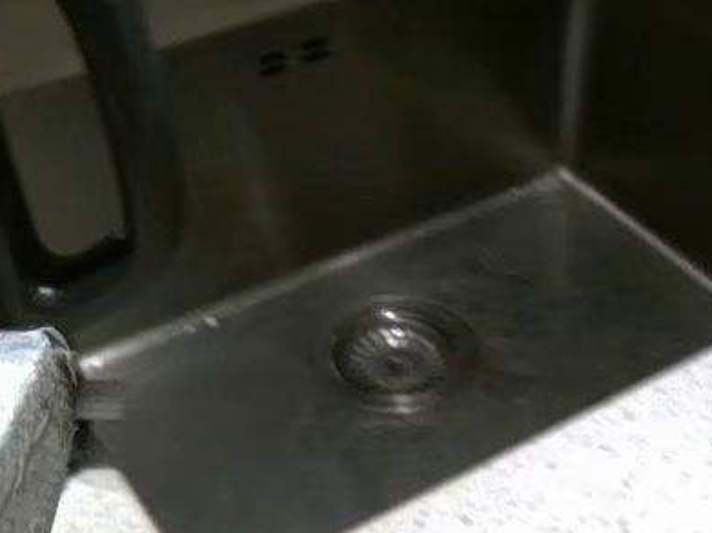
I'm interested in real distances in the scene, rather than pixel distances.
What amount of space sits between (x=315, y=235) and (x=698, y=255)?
11.09 inches

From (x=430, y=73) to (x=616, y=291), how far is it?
207 millimetres

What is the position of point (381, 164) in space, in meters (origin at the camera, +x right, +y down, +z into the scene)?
(0.019, -0.072, 0.870)

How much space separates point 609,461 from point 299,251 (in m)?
0.451

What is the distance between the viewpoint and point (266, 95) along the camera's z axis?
786mm

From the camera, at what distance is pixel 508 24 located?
0.869 meters

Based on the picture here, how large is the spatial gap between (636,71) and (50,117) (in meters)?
0.415

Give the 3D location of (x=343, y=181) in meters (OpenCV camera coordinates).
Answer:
(-0.008, -0.059, 0.858)

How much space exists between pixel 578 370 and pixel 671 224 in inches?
6.02

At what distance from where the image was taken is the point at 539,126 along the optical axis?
94.1cm

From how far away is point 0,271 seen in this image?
37.7 centimetres

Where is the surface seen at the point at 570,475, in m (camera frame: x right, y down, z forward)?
(0.082, 0.080, 0.443)

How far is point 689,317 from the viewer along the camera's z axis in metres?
0.846

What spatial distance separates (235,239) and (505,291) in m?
0.200

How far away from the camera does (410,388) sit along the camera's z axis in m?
0.797

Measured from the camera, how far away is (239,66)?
765 mm

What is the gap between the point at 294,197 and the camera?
2.755 ft

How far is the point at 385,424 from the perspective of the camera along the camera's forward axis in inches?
30.33
